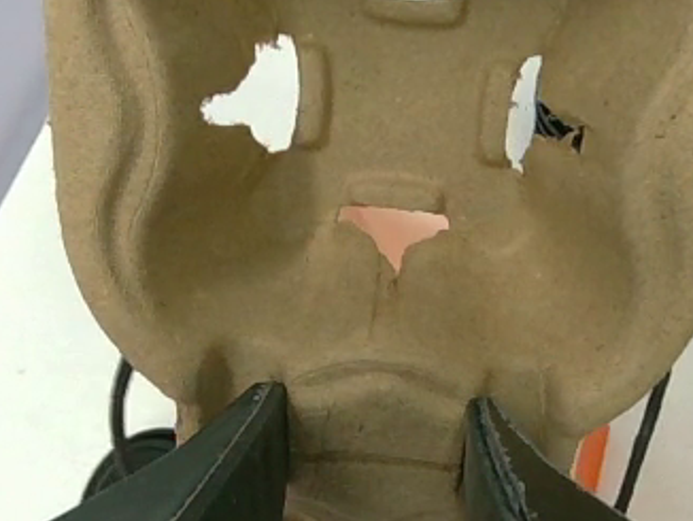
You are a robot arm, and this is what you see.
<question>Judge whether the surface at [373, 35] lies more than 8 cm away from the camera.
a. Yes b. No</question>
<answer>a. Yes</answer>
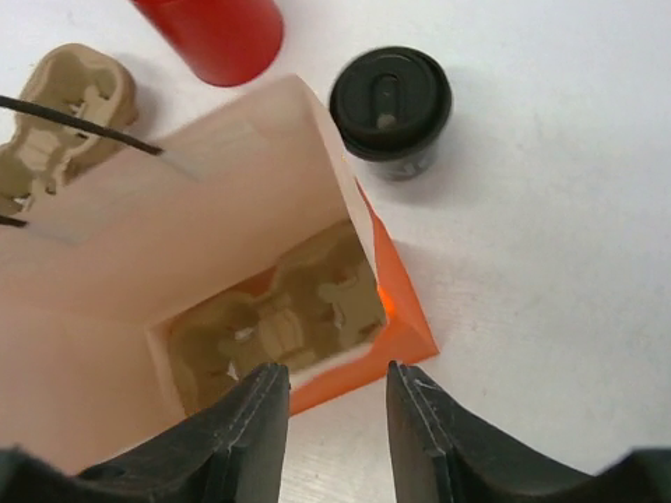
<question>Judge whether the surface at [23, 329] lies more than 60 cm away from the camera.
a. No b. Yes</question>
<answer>a. No</answer>
